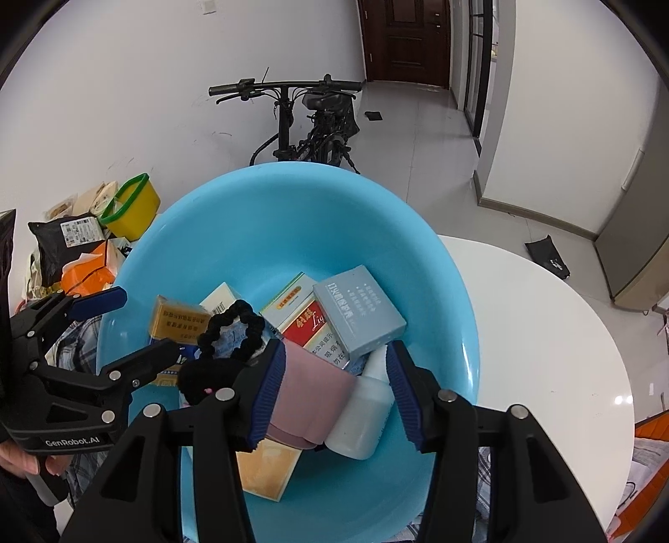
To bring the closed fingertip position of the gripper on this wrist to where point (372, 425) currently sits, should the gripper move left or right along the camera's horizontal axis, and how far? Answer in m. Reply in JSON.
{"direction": "right", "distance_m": 0.026}

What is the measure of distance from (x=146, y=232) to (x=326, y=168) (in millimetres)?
182

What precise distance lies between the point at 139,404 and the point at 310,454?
16.9cm

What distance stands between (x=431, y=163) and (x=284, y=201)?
5.885ft

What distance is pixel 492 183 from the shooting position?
118.8 centimetres

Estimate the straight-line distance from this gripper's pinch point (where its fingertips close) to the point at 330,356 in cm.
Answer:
6.2

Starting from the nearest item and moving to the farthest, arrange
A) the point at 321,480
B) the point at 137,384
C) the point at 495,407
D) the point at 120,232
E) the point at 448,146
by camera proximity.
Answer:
1. the point at 137,384
2. the point at 321,480
3. the point at 495,407
4. the point at 120,232
5. the point at 448,146

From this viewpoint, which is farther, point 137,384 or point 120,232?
point 120,232

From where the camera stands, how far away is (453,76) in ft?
7.617

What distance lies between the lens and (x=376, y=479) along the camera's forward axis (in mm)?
122

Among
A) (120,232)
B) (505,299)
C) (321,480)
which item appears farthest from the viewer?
(120,232)

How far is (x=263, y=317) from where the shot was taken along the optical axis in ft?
0.699

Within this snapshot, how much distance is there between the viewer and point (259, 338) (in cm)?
20.2

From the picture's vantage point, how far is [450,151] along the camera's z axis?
5.600 feet

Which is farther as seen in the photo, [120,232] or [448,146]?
[448,146]

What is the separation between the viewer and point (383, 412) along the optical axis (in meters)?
0.159

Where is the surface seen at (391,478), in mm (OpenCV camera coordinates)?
(33, 113, 111)

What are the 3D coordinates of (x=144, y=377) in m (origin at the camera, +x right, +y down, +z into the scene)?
(-0.100, 0.052, 0.103)

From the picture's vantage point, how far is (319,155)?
1195 mm

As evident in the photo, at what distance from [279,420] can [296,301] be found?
0.100 metres

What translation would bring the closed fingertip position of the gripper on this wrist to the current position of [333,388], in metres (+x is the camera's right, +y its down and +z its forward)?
(-0.001, 0.034, 0.028)

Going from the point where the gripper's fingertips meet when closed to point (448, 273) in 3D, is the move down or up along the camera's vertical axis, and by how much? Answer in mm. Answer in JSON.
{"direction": "up", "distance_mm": 40}

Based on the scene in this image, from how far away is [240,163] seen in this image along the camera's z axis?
114.5cm

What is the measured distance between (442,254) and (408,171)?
169.9 cm

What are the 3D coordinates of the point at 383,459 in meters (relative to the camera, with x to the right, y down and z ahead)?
(0.033, 0.116, 0.134)

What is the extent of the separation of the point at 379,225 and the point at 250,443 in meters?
0.144

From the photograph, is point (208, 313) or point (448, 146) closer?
point (208, 313)
